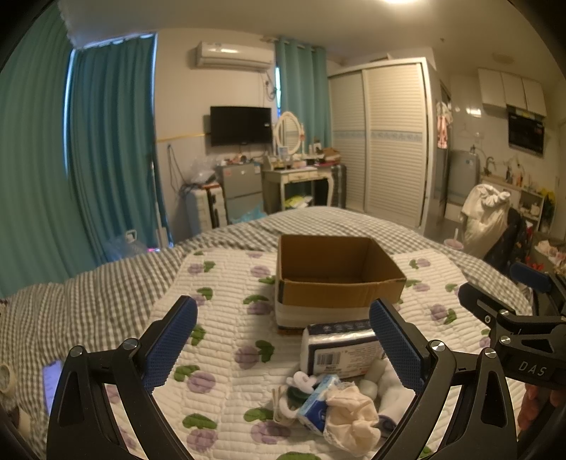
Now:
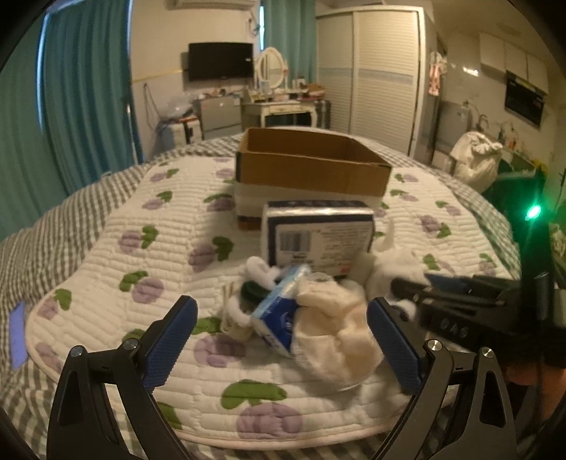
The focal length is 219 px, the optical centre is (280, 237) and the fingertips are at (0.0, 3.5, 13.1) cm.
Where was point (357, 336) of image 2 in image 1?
[364, 425]
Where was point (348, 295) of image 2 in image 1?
[360, 398]
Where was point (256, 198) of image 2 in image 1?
[294, 315]
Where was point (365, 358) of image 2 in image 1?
[368, 439]
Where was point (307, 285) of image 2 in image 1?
[335, 392]
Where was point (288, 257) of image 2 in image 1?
[322, 368]
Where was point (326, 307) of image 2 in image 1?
[345, 407]
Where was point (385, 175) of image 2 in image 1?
[401, 287]
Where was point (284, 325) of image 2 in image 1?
[320, 417]
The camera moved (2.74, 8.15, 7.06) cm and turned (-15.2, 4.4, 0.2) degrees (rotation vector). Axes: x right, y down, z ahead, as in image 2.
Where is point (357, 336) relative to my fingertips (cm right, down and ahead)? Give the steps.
Match in image 1: (364, 425)
Lens distortion: too large to triangulate
Depth ≈ 14.1 cm
Right of the camera ≈ 5.7 cm
Down from the camera ≈ 7.2 cm
From the fingertips = (right, down, depth) - fingertips = (5.7, 7.2, 14.1) - (0.0, 3.5, 13.1) = (5.7, 3.7, 1.0) cm
Would closing now pinch that exact spot? no
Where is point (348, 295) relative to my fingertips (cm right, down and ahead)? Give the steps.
Match in image 1: (360, 398)
Lens distortion: too large to triangulate
Depth ≈ 16.7 cm
Right of the camera ≈ 5.5 cm
Down from the camera ≈ 4.7 cm
From the fingertips = (right, down, depth) - fingertips = (5.5, 4.7, 16.7) - (0.0, 3.5, 13.1) = (5.5, 1.2, 3.6) cm
Would closing now pinch that exact spot? no
